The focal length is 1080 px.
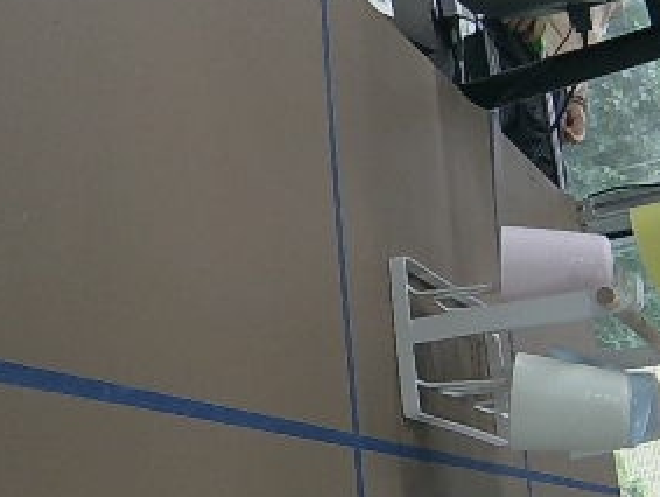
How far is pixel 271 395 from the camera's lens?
67.0cm

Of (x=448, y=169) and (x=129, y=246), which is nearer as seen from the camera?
(x=129, y=246)

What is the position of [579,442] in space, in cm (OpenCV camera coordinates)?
(18.3, 14.2, 81.3)

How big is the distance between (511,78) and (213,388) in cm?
85.1

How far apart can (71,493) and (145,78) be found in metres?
0.245

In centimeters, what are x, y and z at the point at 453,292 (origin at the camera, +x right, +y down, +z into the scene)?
(10.4, 3.8, 93.2)

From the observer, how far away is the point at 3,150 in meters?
0.490

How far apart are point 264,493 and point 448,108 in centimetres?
58.0

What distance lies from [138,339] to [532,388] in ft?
1.193

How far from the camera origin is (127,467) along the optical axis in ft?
1.723

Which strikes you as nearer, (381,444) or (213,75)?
(213,75)

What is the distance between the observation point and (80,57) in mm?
560

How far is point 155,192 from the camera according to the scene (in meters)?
0.598

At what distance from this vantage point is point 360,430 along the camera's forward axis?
773 mm

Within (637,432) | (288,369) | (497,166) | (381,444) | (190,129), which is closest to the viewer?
(190,129)

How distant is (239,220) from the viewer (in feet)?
2.223

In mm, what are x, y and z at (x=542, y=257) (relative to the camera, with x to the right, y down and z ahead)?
(165, 7, 861)

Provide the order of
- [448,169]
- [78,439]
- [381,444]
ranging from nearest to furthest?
[78,439], [381,444], [448,169]

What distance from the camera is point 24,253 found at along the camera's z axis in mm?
489

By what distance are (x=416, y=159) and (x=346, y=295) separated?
23.9 cm

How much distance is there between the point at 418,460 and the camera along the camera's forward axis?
0.859 meters

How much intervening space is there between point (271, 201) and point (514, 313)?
0.226m

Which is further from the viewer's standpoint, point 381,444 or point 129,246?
point 381,444
